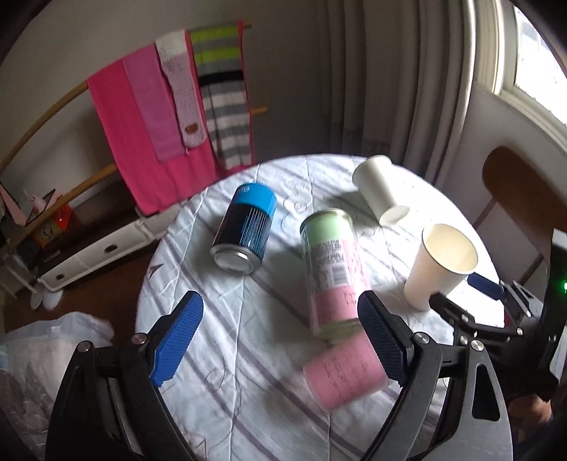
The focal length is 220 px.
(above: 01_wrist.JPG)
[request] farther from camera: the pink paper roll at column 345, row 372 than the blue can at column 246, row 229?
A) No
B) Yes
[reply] A
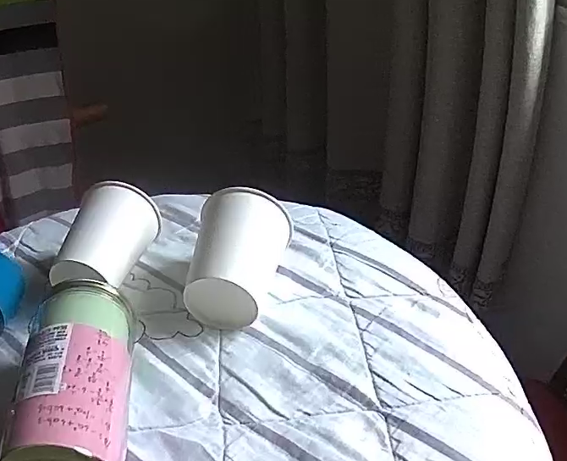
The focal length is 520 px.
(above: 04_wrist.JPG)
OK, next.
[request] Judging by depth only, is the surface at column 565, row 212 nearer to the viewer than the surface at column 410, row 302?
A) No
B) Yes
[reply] A
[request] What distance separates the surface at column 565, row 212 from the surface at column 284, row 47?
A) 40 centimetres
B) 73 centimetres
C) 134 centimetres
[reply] B
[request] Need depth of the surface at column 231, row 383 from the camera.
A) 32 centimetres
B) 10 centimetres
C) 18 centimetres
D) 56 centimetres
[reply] A
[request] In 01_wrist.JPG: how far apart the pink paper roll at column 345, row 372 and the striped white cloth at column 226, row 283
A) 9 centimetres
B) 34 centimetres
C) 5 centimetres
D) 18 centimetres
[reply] D
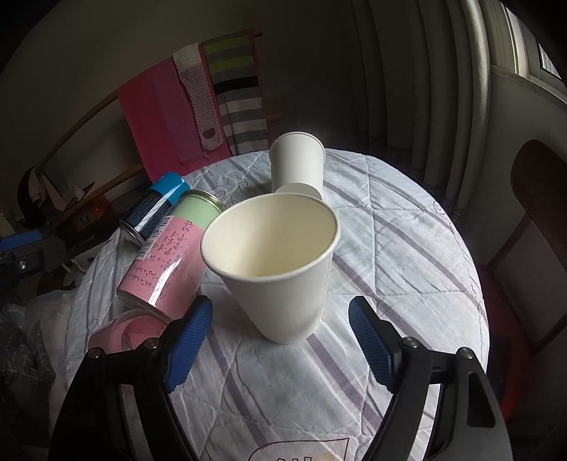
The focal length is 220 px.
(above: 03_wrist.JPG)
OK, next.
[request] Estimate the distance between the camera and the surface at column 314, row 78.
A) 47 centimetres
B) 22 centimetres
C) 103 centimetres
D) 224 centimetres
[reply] C
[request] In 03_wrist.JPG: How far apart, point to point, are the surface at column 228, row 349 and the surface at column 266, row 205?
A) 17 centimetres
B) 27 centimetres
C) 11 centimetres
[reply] C
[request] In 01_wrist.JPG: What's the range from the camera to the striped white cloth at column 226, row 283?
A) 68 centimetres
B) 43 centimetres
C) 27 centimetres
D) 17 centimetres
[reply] C
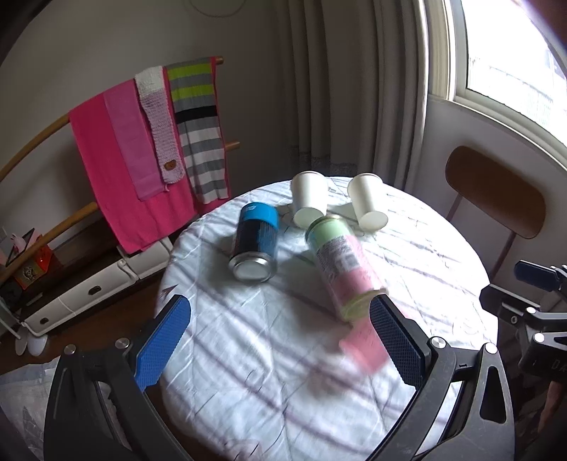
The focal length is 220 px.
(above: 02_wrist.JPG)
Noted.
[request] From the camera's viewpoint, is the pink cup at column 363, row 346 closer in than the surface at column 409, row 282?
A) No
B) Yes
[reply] B
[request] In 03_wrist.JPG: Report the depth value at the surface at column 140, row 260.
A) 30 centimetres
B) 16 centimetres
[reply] B
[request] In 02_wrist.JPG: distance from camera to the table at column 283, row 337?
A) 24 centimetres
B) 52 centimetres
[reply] A
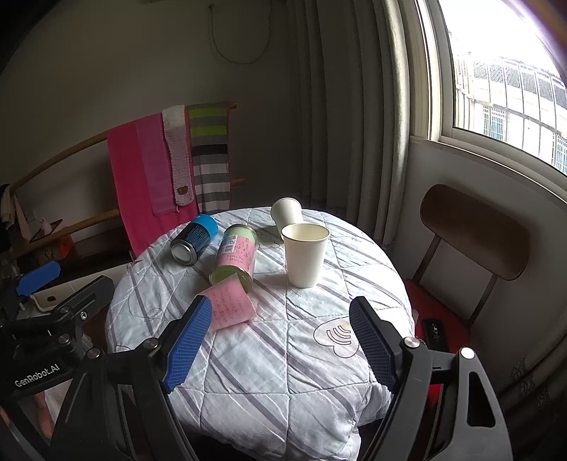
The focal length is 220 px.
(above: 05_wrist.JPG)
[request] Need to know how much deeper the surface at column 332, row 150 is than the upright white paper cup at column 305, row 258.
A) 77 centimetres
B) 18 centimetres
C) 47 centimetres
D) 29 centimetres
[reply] A
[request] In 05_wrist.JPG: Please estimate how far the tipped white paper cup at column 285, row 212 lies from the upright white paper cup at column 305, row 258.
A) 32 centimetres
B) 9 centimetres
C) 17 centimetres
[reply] C
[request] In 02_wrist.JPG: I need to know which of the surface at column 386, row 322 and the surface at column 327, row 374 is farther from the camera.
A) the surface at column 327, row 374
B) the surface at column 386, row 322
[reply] A
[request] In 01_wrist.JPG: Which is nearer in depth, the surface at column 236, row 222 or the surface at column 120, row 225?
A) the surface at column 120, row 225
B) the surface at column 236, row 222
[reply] B
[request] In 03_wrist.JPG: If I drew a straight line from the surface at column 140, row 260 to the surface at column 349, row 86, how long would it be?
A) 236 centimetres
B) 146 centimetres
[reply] B
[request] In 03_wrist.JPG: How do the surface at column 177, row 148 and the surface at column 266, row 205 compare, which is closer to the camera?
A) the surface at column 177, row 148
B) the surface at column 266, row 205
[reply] B
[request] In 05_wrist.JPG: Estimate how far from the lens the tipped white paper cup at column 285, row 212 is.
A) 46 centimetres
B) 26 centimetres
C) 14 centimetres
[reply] A
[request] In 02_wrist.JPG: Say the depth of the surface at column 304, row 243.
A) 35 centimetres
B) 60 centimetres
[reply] A
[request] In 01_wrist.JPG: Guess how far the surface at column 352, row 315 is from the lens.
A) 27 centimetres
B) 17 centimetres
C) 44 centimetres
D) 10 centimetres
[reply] B
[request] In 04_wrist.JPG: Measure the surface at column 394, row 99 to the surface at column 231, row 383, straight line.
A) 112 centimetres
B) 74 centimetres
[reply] B
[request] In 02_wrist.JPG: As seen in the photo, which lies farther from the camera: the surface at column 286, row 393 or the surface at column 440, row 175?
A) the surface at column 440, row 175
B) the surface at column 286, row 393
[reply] A
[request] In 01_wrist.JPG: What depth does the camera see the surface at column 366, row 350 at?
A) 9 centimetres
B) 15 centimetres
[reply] B
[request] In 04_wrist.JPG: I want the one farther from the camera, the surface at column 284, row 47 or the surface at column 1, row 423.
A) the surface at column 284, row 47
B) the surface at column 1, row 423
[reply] A
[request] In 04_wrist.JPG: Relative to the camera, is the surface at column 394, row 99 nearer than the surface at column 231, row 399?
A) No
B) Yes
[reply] A
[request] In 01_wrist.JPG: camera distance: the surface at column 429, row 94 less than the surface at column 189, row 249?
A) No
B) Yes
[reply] A
